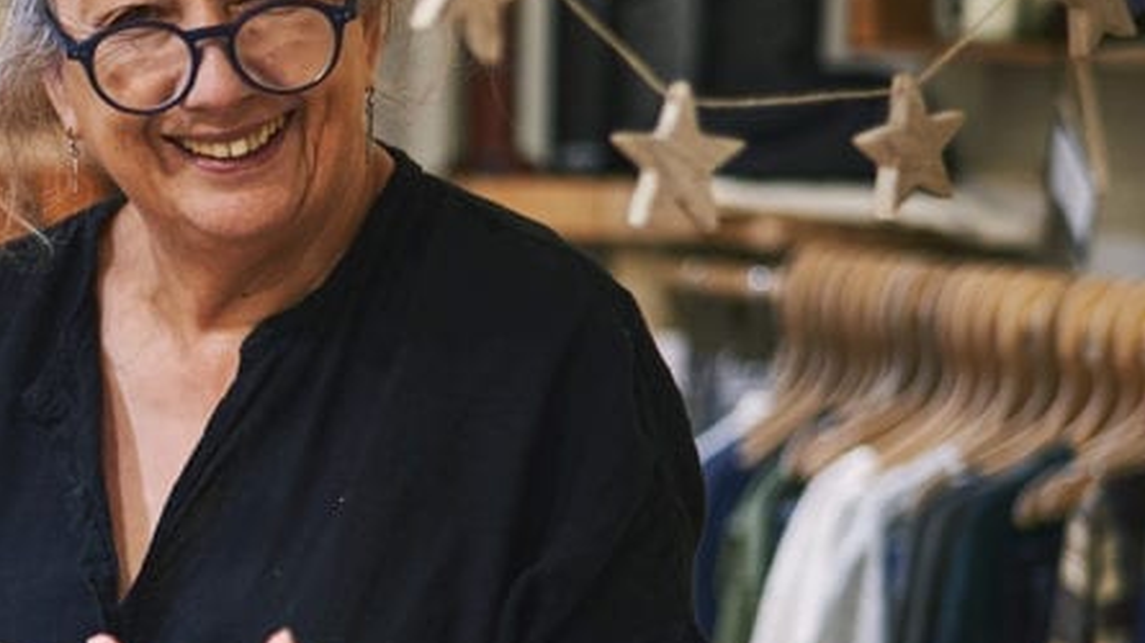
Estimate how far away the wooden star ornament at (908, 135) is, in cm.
207.0
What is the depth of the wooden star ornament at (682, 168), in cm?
209.2
